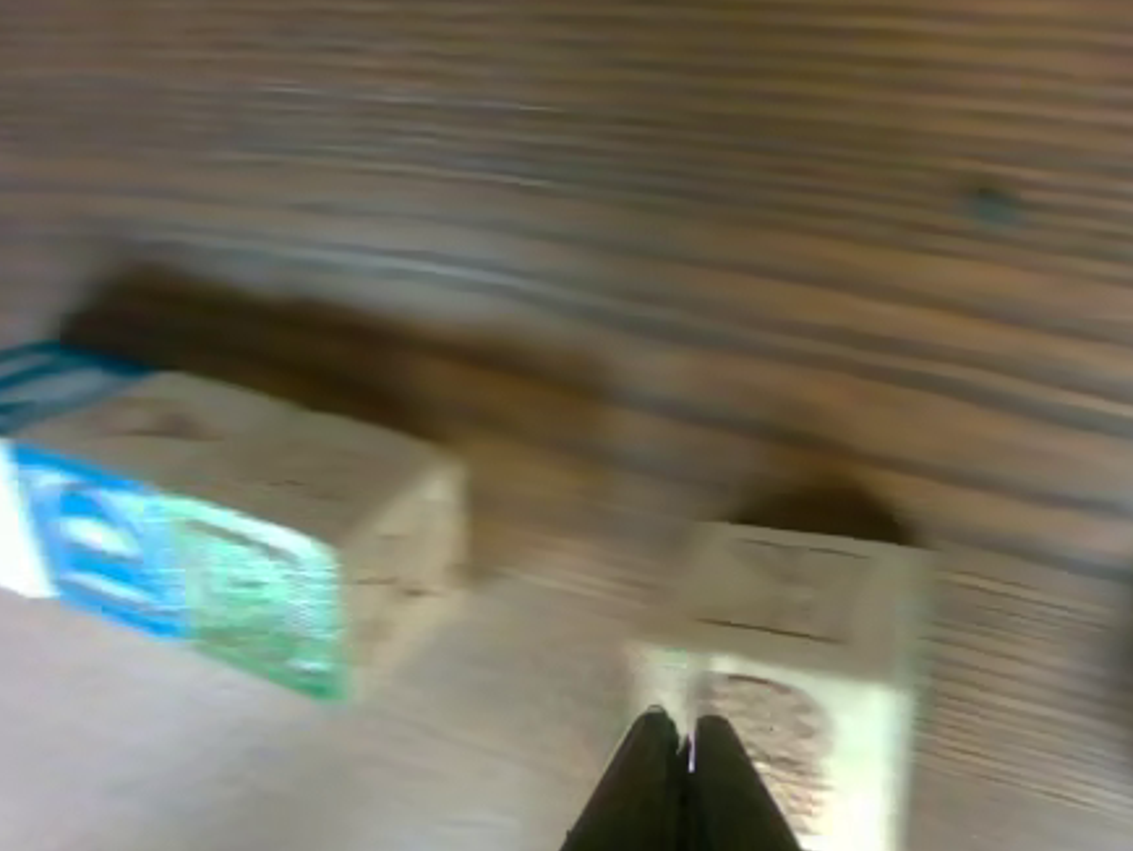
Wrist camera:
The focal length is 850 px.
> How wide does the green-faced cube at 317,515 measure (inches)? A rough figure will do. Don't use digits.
Two inches
